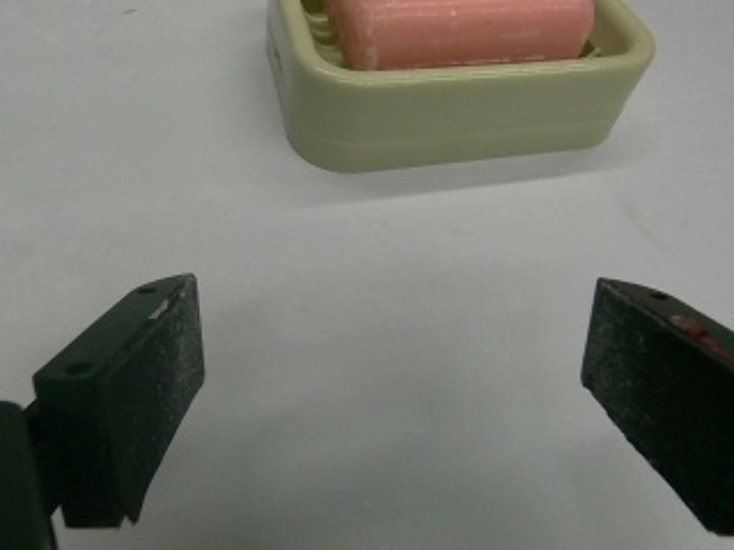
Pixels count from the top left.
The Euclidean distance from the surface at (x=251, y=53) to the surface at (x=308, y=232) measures 3.5 inches.
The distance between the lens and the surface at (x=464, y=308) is 5.6 inches.
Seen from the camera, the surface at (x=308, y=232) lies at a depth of 5.9 inches.
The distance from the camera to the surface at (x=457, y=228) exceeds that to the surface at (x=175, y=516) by 2.1 inches.
